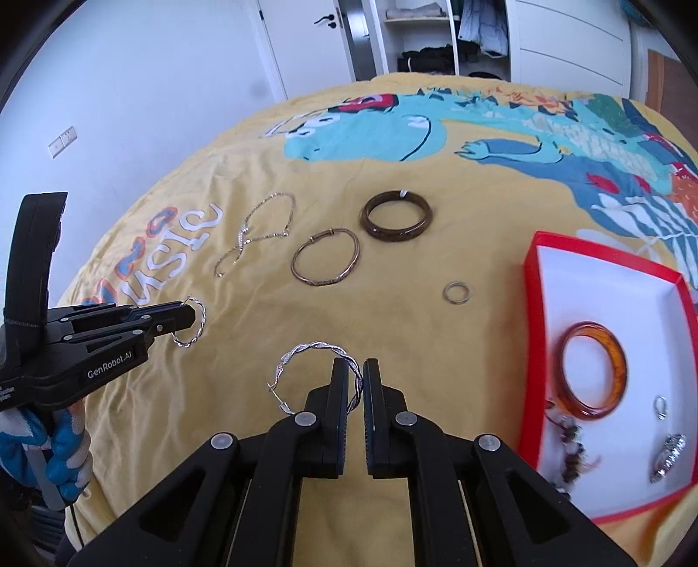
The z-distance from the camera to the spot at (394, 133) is 16.3 in.
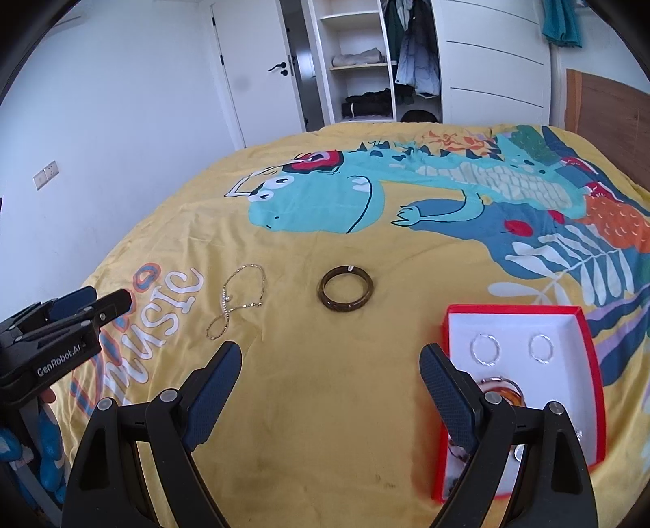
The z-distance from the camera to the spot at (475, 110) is 39.8 in.
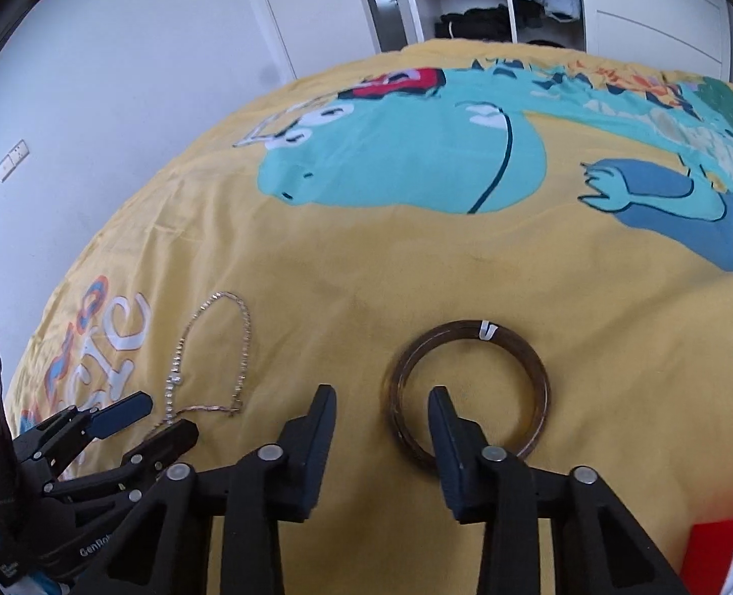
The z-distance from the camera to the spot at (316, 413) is 3.9 in.
